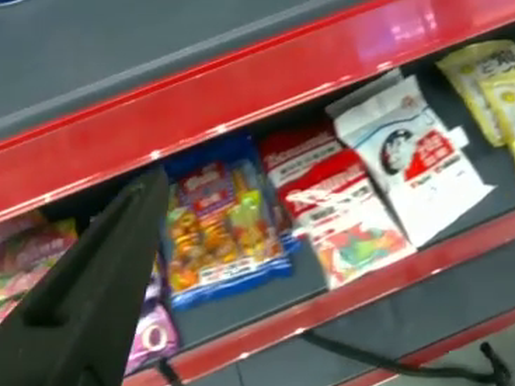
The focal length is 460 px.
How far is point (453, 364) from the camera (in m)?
0.993
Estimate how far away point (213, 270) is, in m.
0.608
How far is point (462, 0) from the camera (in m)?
0.262
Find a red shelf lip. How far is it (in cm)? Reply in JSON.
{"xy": [110, 138], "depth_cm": 25.4}
